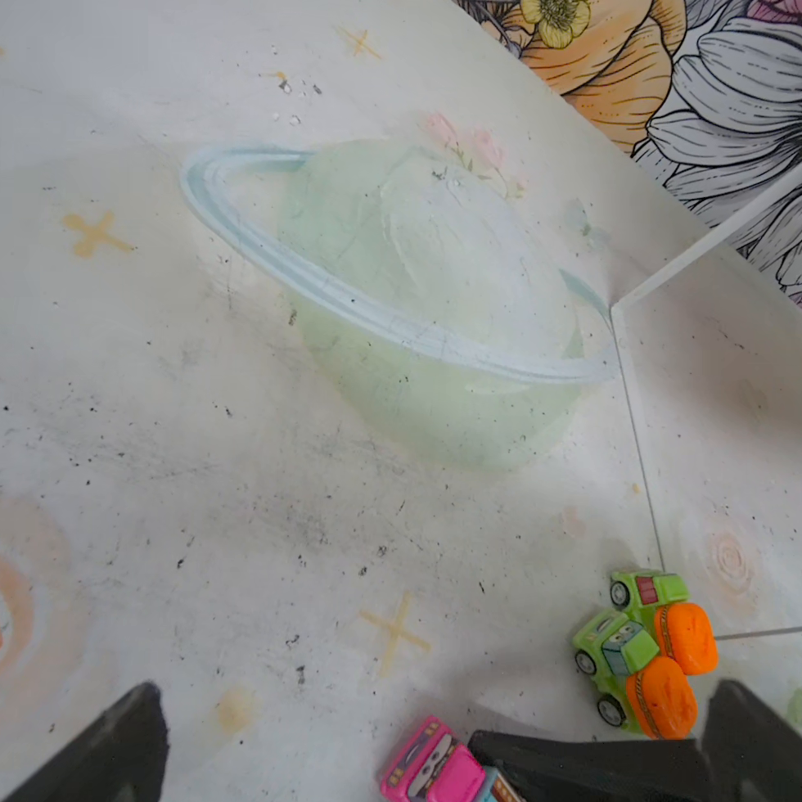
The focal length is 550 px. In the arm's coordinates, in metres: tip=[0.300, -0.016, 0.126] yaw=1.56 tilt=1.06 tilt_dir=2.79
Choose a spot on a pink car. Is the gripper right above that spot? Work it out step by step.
Pink car: pixel (434, 778)
Going straight down, the gripper lands at: (254, 726)
Gap right in the image: about 0.055 m
Gap up in the image: about -0.014 m
Image right, in the arm's axes = (cos(yaw), sin(yaw)) = (cos(1.56), sin(1.56)) = (0.011, 1.000)
Image up, in the arm's axes = (-sin(yaw), cos(yaw)) = (-1.000, 0.011)
Move = gap right * image right + gap up * image up = 0.055 * (0.011, 1.000) + (-0.014) * (-1.000, 0.011) = (0.015, 0.055) m
Goal = tip + move = (0.300, -0.016) + (0.015, 0.055) = (0.315, 0.039) m
Length of the move = sqrt(0.015^2 + 0.055^2) = 0.057 m
Lined up (within 0.02 m)? 0.057 >= 0.02, so no
